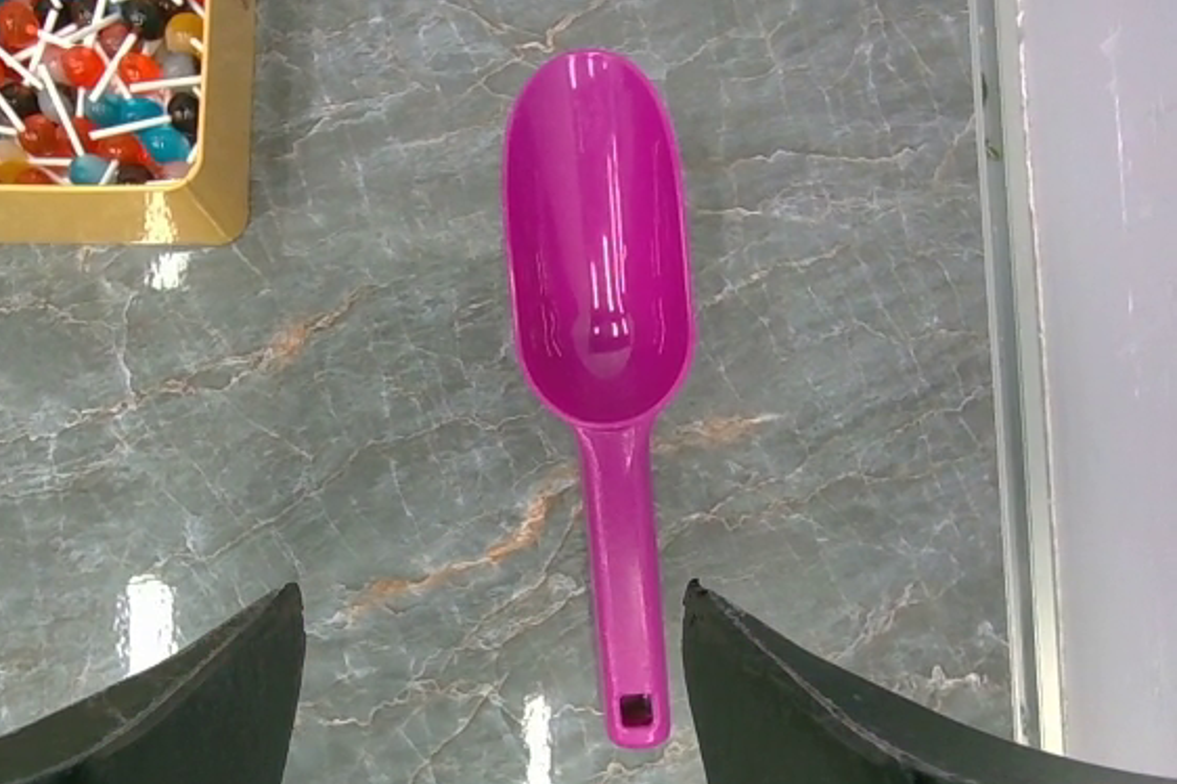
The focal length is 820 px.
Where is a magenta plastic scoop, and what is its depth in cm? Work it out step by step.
Pixel: (593, 183)
Edges: (579, 51), (641, 746)
Apparent size = sqrt((641 - 579)^2 + (746 - 51)^2) = 698 px
Actual size: about 22.7 cm
Depth = focal length * actual size / apparent size = 820 * 22.7 / 698 = 26.7 cm
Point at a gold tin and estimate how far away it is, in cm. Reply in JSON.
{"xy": [202, 208], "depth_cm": 27.5}
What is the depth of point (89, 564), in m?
0.30
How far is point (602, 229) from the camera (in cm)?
27.4
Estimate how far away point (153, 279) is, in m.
0.31
